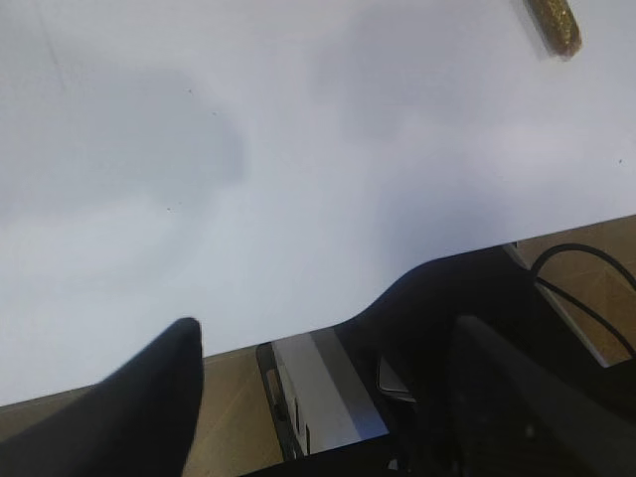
* **camera range to the surface at <178, 411>:** 4.0 in
* **the surface at <508, 45> depth value:** 9.8 in
* **the surface at <627, 40> camera range:** 10.2 in
